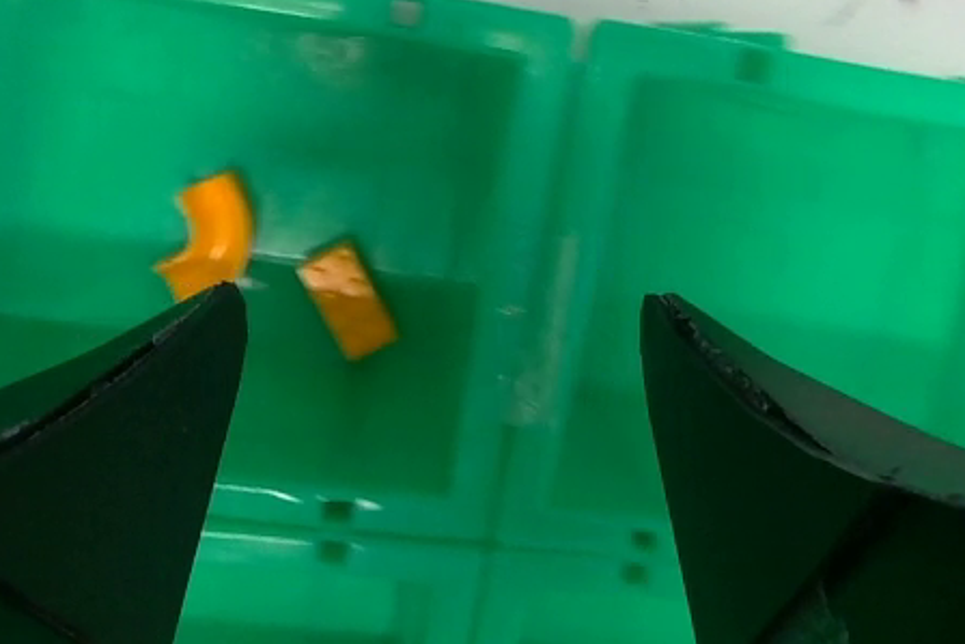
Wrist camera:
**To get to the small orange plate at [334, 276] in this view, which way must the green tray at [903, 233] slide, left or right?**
Left

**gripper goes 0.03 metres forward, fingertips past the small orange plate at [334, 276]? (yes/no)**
No

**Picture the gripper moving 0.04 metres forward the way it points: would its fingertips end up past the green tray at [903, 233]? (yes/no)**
No

